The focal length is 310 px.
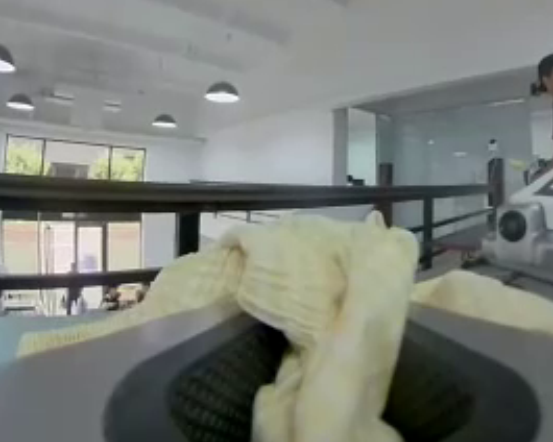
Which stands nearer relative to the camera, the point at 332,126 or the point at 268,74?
the point at 332,126

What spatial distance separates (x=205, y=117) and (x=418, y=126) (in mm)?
4411

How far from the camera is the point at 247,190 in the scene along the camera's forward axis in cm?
98.3

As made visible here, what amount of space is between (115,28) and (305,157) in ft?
12.96

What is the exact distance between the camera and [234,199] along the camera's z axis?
952 millimetres

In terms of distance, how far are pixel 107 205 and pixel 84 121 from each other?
246.46 inches

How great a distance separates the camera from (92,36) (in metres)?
4.29

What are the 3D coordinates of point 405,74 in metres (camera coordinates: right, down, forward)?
(1.626, -1.800, 3.435)

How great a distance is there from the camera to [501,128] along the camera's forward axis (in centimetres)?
409.8

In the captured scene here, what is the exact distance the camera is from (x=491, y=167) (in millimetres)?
2772

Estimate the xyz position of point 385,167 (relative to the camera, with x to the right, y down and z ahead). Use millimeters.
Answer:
(1399, -654, 3882)

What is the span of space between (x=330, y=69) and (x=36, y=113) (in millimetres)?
5688

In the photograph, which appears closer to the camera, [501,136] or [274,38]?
[501,136]

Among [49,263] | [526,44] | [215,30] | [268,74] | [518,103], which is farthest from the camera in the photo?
[49,263]

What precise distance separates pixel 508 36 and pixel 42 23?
6511 mm

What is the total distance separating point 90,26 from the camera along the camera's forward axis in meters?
4.21

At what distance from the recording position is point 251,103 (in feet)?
19.83

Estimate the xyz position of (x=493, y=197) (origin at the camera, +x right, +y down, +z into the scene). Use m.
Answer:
(2.123, -0.146, 2.711)

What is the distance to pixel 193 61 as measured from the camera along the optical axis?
5.43 m

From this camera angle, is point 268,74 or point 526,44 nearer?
point 526,44

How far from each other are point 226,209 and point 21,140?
7028mm

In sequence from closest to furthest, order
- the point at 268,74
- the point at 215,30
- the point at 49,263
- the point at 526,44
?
the point at 526,44
the point at 215,30
the point at 268,74
the point at 49,263

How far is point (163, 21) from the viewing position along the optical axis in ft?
14.18
